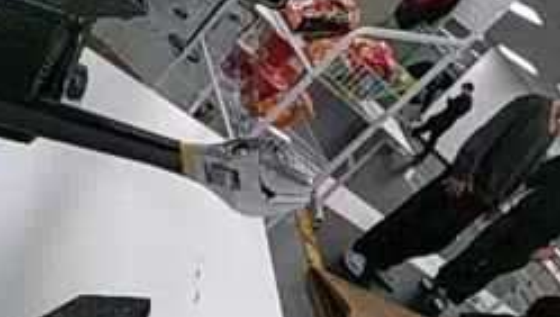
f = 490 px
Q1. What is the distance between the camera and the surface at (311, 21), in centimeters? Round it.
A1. 143 cm.

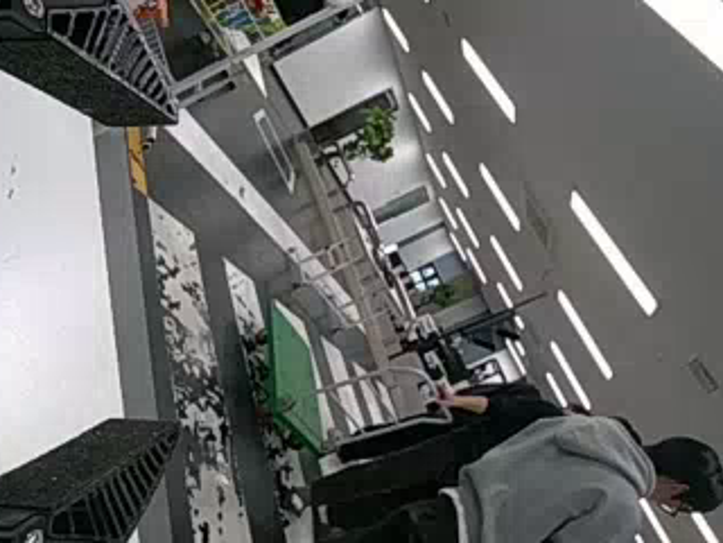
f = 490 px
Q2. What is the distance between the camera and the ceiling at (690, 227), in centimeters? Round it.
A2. 298 cm.

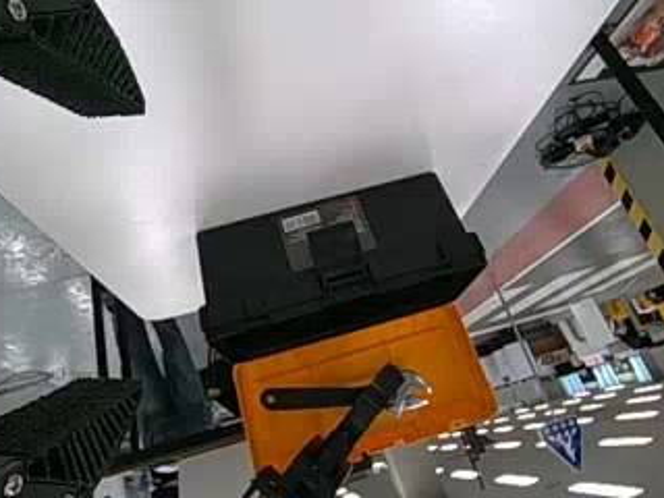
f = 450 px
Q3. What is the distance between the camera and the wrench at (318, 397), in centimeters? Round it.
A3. 59 cm.

